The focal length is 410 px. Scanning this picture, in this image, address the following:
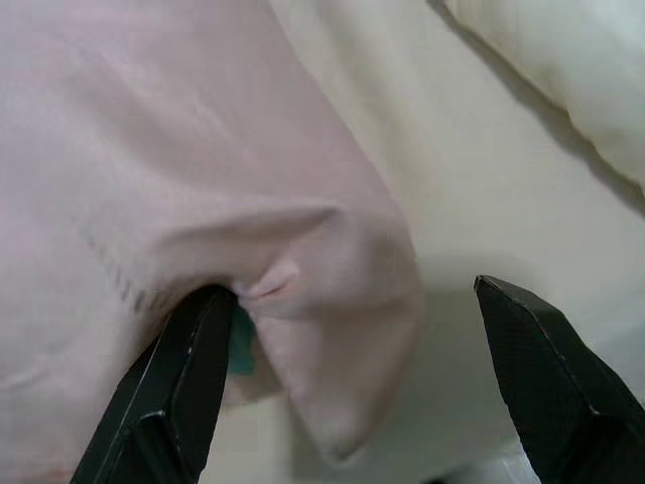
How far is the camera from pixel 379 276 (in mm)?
105

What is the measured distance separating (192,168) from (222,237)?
1.8cm

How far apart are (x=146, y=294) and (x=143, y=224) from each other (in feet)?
0.05

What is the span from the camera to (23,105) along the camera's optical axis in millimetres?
94

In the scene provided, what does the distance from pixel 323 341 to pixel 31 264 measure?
7.0 centimetres

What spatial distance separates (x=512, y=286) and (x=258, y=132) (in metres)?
0.07

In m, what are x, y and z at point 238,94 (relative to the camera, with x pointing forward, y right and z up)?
(0.109, -0.023, 0.038)

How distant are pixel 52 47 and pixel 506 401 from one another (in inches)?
5.23

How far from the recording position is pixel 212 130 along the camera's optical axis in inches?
3.90

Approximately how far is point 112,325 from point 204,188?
0.04m

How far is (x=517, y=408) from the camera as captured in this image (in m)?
0.09

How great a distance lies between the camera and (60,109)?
0.09m

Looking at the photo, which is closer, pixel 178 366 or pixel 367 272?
pixel 178 366

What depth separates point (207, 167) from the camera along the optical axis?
9.2cm

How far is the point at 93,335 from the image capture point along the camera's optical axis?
8.8 cm

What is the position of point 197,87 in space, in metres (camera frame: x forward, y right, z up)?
(0.104, -0.032, 0.038)

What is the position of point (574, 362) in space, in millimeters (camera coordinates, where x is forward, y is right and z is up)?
(74, 46, -23)

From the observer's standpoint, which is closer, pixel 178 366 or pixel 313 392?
pixel 178 366

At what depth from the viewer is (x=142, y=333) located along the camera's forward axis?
8.0 cm

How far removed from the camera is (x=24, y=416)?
3.86 inches
